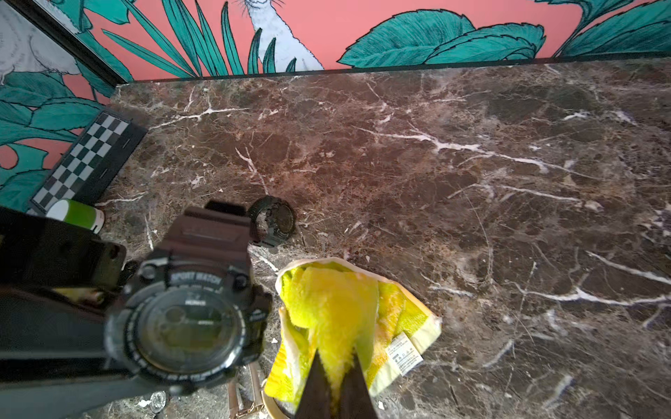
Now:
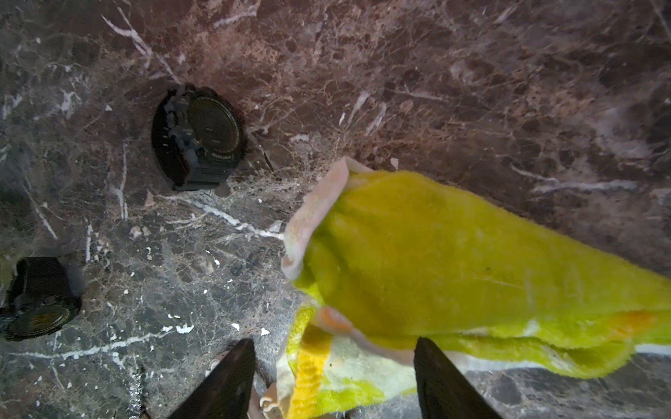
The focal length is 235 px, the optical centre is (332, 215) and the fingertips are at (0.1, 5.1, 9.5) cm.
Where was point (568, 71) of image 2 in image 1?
[447, 237]
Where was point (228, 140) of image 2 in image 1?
[287, 226]
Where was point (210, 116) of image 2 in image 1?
[283, 213]
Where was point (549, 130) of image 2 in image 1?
[438, 260]
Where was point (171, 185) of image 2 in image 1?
[250, 240]
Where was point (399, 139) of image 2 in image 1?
[372, 247]
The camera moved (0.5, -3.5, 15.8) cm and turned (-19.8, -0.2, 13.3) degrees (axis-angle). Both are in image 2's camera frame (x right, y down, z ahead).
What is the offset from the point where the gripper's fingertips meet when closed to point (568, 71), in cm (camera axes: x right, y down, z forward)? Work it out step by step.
Same point in image 1: (447, 237)
Lens distortion: small
Without the rotation = (447, 237) rotated by (19.8, 0.2, -13.3) degrees = (446, 126)
Disparity in x = 446 - 568 = -122 px
Pixels from centre = 446 - 332 = 114 px
Depth = (focal length * move right - pixels from centre * move ahead) / disparity = (235 * 0.5 - 114 * 15.8) / (-122) = (117.5 - 1801.2) / (-122) = -1683.7 / (-122) = 13.8 cm
Right of the camera ~ 13.9 cm
Down from the camera ~ -7.9 cm
From the fingertips = (right, down, depth) - fingertips = (13.9, -7.9, 13.8) - (0.1, 5.1, 9.5) = (13.8, -13.0, 4.3) cm
Between the fingers? no
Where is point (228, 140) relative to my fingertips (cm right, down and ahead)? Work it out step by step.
Same point in image 1: (287, 226)
Lens distortion: small
Without the rotation = (287, 226) rotated by (19.8, 0.2, -13.3) degrees = (280, 154)
Disparity in x = 280 - 228 = 52 px
Pixels from centre = 280 - 332 = -52 px
Depth = (focal length * move right - pixels from centre * move ahead) / disparity = (235 * 0.5 - (-52) * 15.8) / 52 = (117.5 - (-821.6)) / 52 = 939.1 / 52 = 18.1 cm
Right of the camera ~ -8.0 cm
Down from the camera ~ -5.4 cm
From the fingertips = (right, down, depth) - fingertips = (-8.0, -5.4, 18.1) - (0.1, 5.1, 9.5) = (-8.1, -10.5, 8.6) cm
Between the fingers? no
